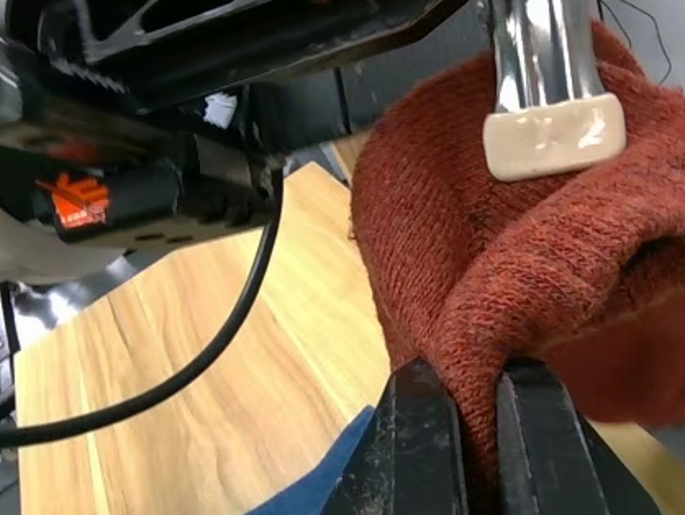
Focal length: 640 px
How far off is the red sock at (572, 264) from whoever took this picture?
A) 0.053 meters
B) 0.081 meters
B
Depth to pixel (467, 99), please.
A) 0.196 meters
B) 0.369 meters
C) 0.104 meters
D) 0.055 meters
C
Is pixel (538, 233) less than 0.034 meters from the camera?
A) Yes
B) No
B
i need the depth for pixel (82, 71)
A) 0.058 meters
B) 0.096 meters
C) 0.158 meters
B
